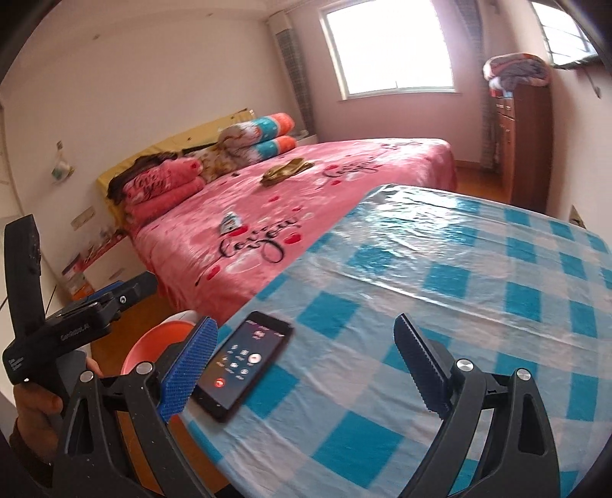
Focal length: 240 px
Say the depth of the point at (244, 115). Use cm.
233.5
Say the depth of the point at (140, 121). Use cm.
154.2
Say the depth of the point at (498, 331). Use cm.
18.1
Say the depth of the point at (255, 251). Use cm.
63.0
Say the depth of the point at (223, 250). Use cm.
70.1
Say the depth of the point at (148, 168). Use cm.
138.6
